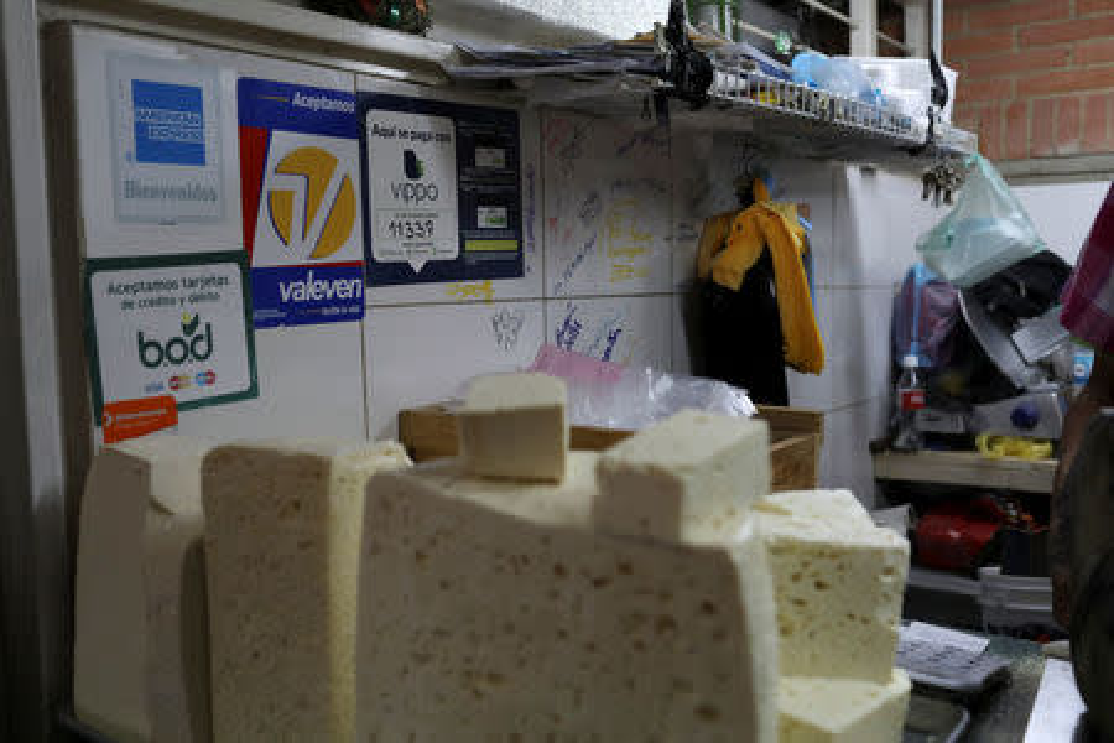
Question: Test: the white cheese block located at (833, 585) width greater than 0.08 m?
Answer: yep

Question: The wooden crate length? Tell me briefly.
Answer: 0.49 m.

Question: The plastic bottle located at (909, 404) is how far from the camera? Tell me briefly.
Answer: Close to 2.61 m.

